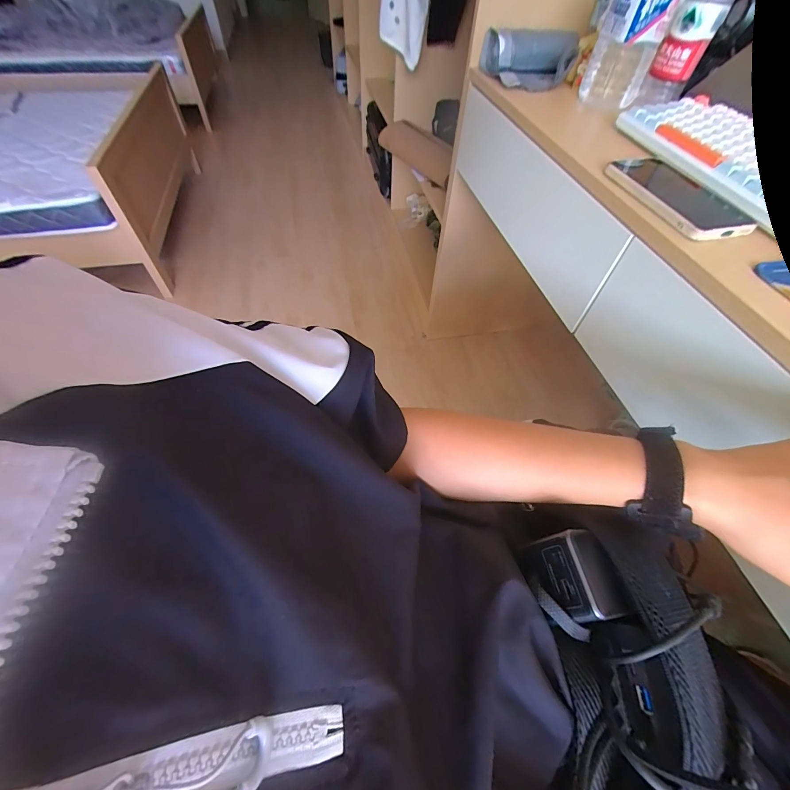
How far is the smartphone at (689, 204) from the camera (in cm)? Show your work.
Edges: (619, 160), (733, 237)
Actual size across the view ~ 15.8 cm
Size in pixels = sqrt((733 - 619)**2 + (237 - 160)**2) = 138 px
Focal length ~ 350 px
Distance = focal length * actual size / size in pixels = 350 * 15.8 / 138 = 40.1 cm
